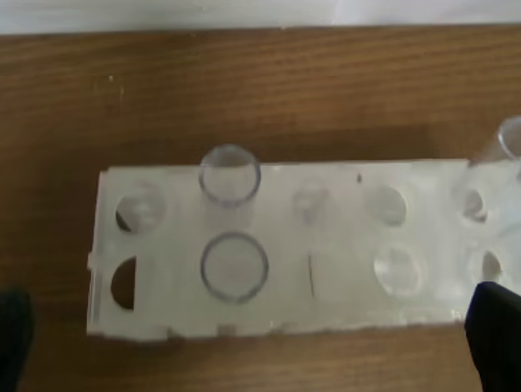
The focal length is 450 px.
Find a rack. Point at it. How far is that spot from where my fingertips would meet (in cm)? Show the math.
Where the fingertips would meet: pixel (247, 310), depth ≈ 9.6 cm
Rack: pixel (353, 246), depth ≈ 15.4 cm
Ahead = object depth − fingertip depth = 15.4 − 9.6 = 5.8 cm
Right of the fingertips ≈ 3.7 cm
Down from the fingertips ≈ -0.1 cm
Straight-line distance = √(ahead² + right² + down²) = √(5.8² + 3.7² + (-0.1)²) = 6.9 cm
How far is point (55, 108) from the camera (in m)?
0.273
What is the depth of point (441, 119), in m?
0.282
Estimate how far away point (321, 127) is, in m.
0.275
